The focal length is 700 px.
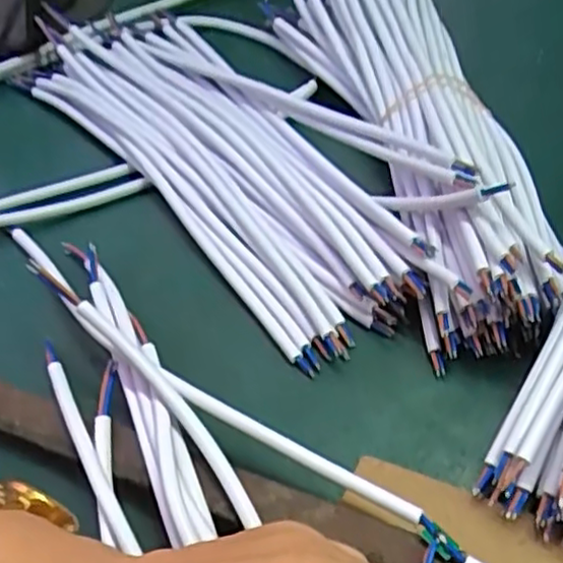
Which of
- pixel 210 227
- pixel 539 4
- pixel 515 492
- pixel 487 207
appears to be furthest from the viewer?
pixel 539 4

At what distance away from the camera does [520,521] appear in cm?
24.6

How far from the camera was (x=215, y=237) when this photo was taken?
0.37 metres

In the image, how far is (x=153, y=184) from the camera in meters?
0.40

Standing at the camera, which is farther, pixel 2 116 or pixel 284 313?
pixel 2 116

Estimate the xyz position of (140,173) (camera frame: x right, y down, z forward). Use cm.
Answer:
(-7.7, -5.9, 41.1)

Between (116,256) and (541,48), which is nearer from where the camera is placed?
(116,256)

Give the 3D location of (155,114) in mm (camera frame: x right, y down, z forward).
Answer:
(-71, -95, 426)

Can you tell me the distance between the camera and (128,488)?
10.90 inches

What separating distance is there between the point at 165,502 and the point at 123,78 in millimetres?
282

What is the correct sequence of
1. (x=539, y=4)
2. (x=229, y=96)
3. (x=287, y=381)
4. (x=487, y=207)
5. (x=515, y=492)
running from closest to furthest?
(x=515, y=492) → (x=487, y=207) → (x=287, y=381) → (x=229, y=96) → (x=539, y=4)

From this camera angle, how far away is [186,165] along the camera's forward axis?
15.48 inches

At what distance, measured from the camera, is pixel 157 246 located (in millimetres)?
382

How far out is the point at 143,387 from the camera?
287 mm

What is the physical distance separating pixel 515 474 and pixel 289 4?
0.35 meters

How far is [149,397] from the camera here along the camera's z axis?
0.941ft

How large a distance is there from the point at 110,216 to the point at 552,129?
3.422 feet

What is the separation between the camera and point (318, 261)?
341 mm

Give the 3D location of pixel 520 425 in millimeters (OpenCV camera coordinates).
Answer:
(88, 53, 248)

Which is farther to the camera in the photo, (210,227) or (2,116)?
(2,116)

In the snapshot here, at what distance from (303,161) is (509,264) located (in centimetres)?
13.6

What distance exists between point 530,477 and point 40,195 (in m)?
0.30

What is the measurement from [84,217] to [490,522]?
271 millimetres
